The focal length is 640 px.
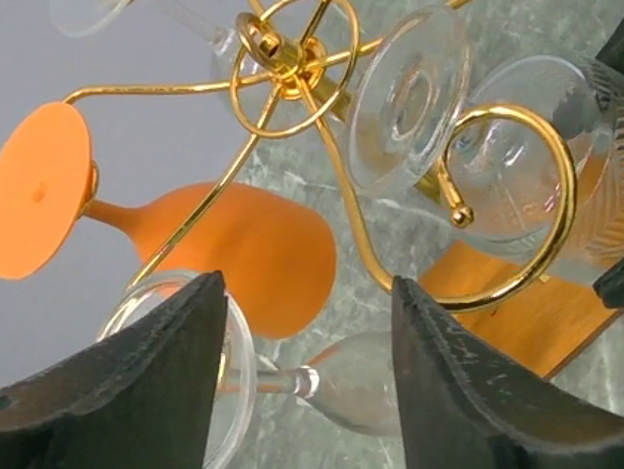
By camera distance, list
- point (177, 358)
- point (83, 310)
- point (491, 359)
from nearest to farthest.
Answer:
1. point (491, 359)
2. point (177, 358)
3. point (83, 310)

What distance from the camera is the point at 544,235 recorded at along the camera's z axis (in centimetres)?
17.4

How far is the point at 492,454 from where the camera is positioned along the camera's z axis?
0.222ft

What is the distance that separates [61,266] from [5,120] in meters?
0.148

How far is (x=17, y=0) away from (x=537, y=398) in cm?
51.4

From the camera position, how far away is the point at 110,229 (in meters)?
0.616

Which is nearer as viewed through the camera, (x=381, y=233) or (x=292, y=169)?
(x=381, y=233)

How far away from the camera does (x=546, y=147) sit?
0.546 feet

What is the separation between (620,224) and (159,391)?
5.28 inches

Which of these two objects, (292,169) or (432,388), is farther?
(292,169)

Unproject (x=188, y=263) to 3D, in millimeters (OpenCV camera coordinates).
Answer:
(-60, 14, 317)

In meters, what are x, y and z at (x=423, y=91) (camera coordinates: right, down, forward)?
(0.030, -0.038, 0.169)

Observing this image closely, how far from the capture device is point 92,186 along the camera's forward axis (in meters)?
0.250

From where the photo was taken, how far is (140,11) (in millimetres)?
549

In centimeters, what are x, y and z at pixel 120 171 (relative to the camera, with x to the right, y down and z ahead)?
(-17.7, -5.9, 60.0)

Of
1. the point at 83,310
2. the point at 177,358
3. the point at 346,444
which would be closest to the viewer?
the point at 177,358

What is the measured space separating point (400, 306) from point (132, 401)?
6.4 centimetres

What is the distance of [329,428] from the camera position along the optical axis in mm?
543

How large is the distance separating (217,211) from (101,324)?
38.8cm

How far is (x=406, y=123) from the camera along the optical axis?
0.560ft

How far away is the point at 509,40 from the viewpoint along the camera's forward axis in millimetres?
541

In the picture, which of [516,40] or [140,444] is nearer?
[140,444]

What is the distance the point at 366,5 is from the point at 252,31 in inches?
18.41
